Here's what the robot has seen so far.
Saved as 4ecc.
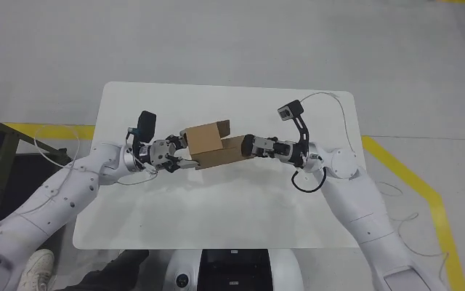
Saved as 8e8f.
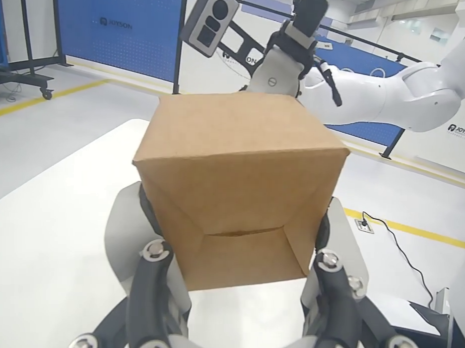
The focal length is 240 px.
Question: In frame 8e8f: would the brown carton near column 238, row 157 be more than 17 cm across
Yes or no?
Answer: no

